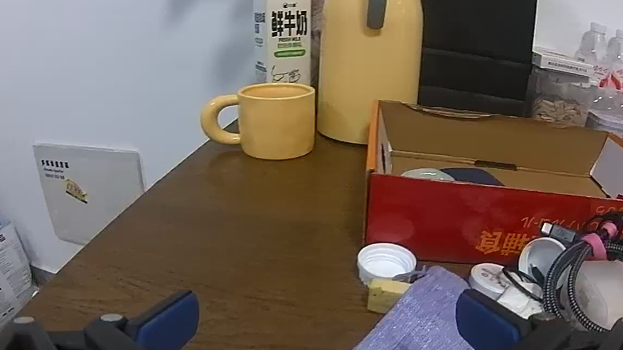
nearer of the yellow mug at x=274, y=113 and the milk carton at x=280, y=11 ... yellow mug
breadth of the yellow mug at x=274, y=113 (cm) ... 14.3
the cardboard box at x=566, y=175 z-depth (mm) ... 481
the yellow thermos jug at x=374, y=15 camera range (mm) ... 446
